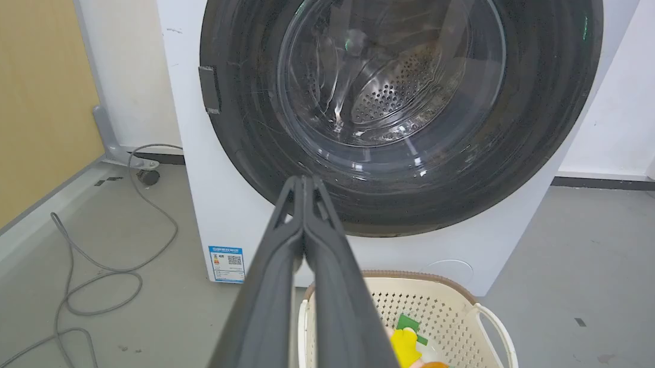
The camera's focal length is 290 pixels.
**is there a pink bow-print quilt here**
No

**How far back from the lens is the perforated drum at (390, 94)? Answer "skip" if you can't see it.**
465 mm

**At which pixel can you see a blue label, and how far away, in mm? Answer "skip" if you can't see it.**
(227, 263), 605 mm

